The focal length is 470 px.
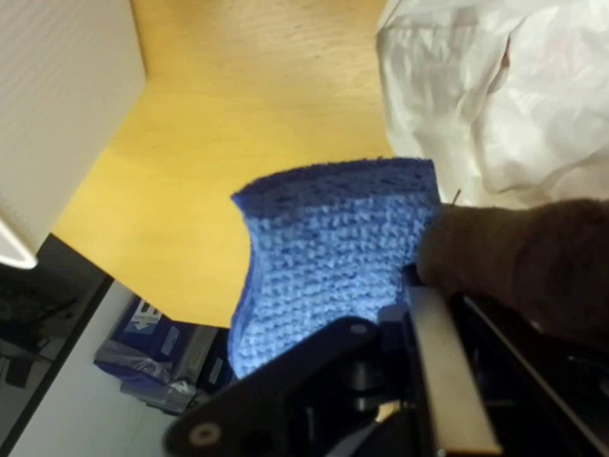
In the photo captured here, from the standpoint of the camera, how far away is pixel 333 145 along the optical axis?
35.4 cm

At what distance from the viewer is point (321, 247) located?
0.507 ft

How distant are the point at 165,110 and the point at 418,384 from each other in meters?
0.343

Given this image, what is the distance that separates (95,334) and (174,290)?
2385 mm

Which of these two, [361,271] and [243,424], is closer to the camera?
[243,424]

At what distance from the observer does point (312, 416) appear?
97 mm

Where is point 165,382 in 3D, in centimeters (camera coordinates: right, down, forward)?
(-80.7, 90.1, 280.7)

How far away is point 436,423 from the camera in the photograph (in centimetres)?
7.6

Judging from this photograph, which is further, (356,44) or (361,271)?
(356,44)

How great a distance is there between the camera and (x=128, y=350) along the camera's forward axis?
111.98 inches

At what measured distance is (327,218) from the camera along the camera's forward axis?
0.497 feet

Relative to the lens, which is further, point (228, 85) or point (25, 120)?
point (228, 85)

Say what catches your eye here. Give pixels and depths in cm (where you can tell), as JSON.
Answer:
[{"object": "blue sponge", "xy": [332, 254], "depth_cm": 15.6}, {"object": "brown plush toy", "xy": [585, 266]}]

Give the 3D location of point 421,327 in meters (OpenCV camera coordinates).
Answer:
(0.030, 0.025, 0.115)

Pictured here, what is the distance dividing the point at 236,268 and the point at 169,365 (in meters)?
2.435

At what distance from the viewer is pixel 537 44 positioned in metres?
0.230

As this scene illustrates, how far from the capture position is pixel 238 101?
0.347 meters

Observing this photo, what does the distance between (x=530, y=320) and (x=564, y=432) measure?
36mm
